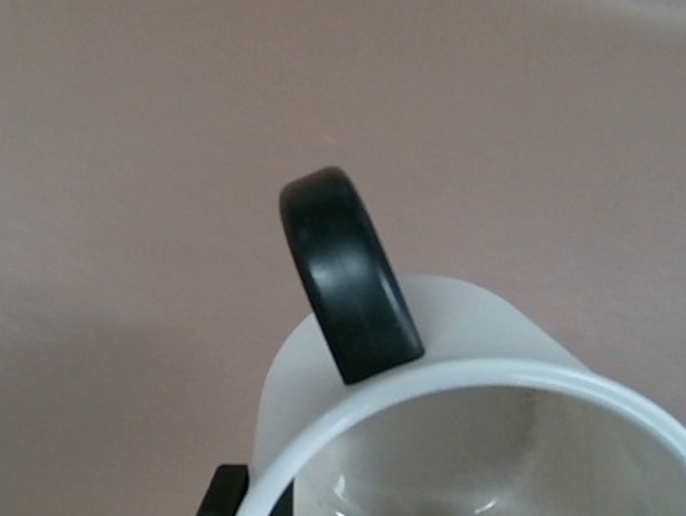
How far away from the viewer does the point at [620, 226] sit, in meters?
0.457 meters
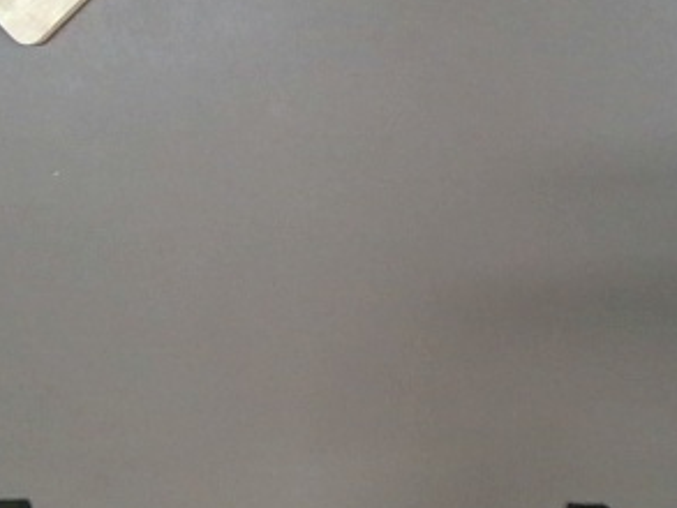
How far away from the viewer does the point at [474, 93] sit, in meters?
0.622 meters
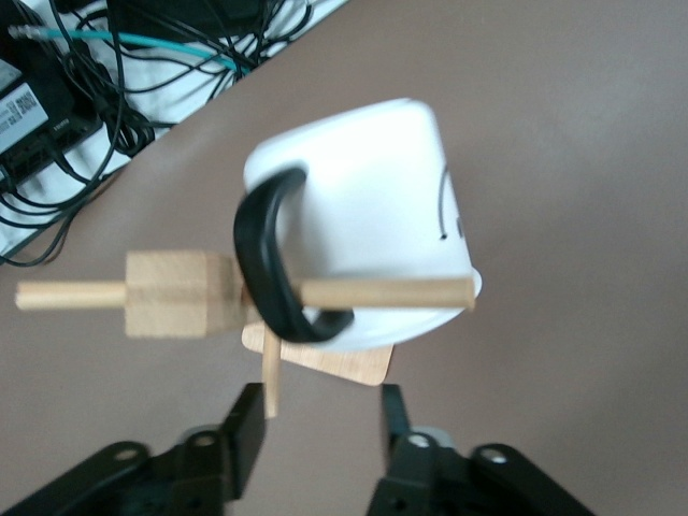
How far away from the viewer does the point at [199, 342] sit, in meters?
0.471 meters
